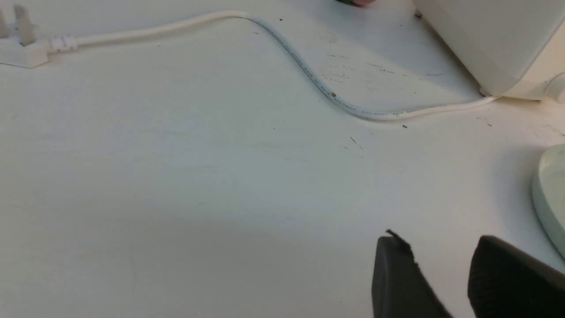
(1) Pick the nearer of pixel 155,303 and pixel 28,113.
A) pixel 28,113
B) pixel 155,303
Solution: B
(2) Depth of the plug at 22,49 from the viewer?
A) 25.7 centimetres
B) 38.6 centimetres
C) 17.1 centimetres
D) 58.1 centimetres
Solution: A
(3) Need depth of pixel 191,111 from the camera.
A) 16.9 centimetres
B) 28.2 centimetres
Solution: B
(4) What's the straight distance from the plug at 22,49 over to pixel 59,303?
A) 33.9 centimetres
B) 8.8 centimetres
C) 17.2 centimetres
D) 66.6 centimetres
Solution: C
